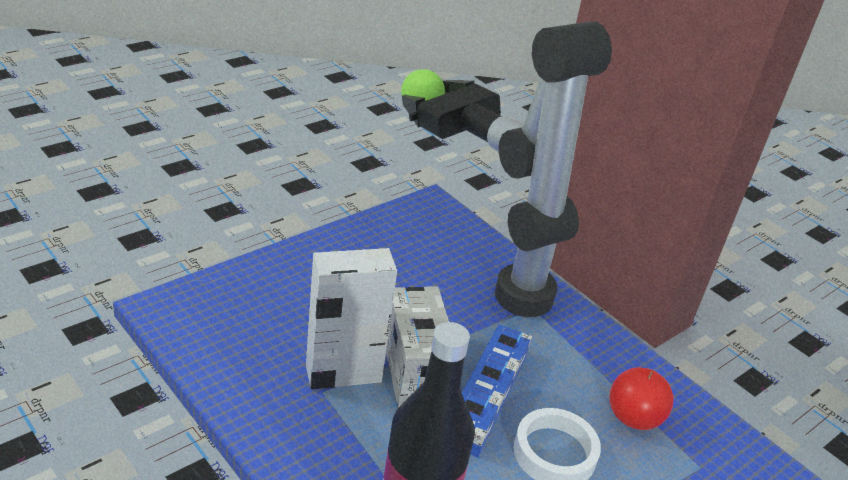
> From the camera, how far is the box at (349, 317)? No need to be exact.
Approx. 104 centimeters
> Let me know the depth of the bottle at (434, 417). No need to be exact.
Approx. 79 centimeters
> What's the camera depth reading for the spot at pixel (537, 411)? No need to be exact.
Approx. 108 centimeters
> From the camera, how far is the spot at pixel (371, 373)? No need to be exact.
Approx. 110 centimeters
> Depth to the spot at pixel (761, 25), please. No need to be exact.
Approx. 197 centimeters
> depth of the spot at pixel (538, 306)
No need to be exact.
Approx. 124 centimeters
